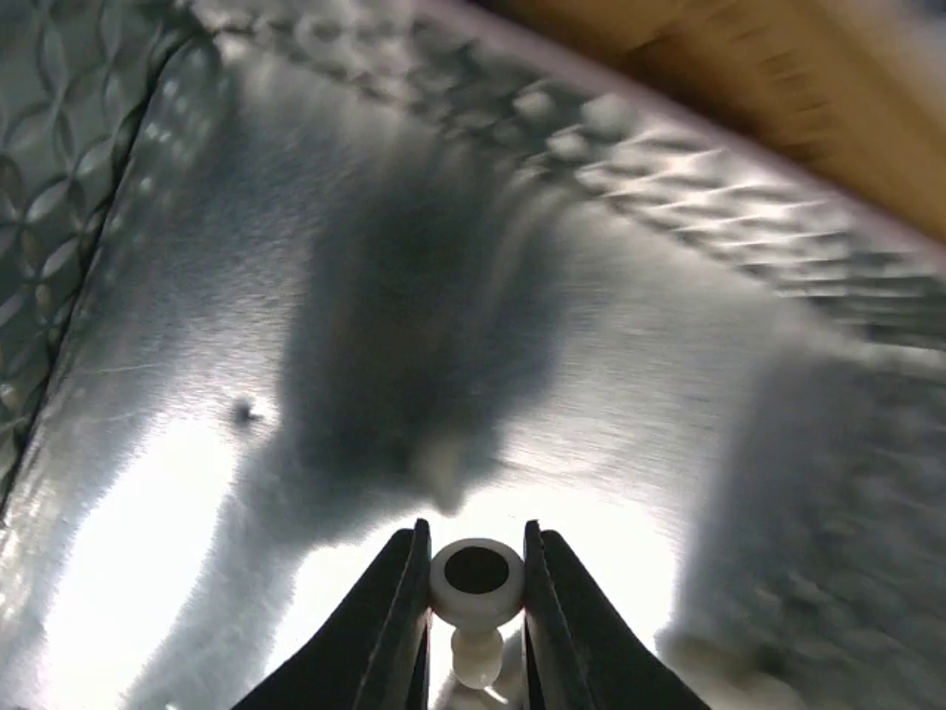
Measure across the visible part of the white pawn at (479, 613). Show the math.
True size: about 1.2 cm
Opposite edges: (435, 613), (518, 613)
Apparent size = 518 - 435 = 83 px
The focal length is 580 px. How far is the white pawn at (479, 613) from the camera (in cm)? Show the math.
Depth = focal length * true size / apparent size = 580 * 1.2 / 83 = 8.4 cm
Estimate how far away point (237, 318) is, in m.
0.112
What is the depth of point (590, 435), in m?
0.126
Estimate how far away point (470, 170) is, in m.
0.115
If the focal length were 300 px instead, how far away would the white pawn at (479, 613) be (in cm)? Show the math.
Depth = focal length * true size / apparent size = 300 * 1.2 / 83 = 4.3 cm
